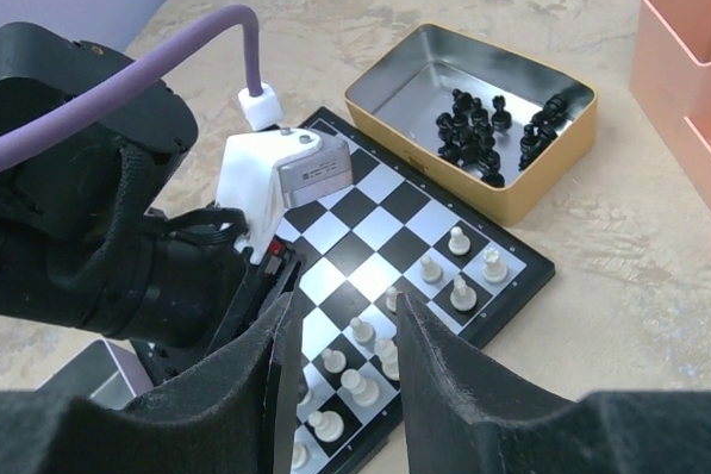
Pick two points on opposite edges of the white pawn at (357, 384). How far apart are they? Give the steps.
Real size ≈ 2.9 cm
Edges: (344, 372), (375, 402)
Size in pixels = √((375 - 344)² + (402 - 372)²) = 43 px
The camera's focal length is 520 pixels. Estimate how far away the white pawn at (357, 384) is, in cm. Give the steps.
Depth = focal length × real size / size in pixels = 520 × 2.9 / 43 = 35.1 cm
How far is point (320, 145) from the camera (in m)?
0.253
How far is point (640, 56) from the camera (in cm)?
39.1
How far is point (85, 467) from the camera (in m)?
0.036
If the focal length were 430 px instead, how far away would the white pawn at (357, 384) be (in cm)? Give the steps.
Depth = focal length × real size / size in pixels = 430 × 2.9 / 43 = 29.0 cm
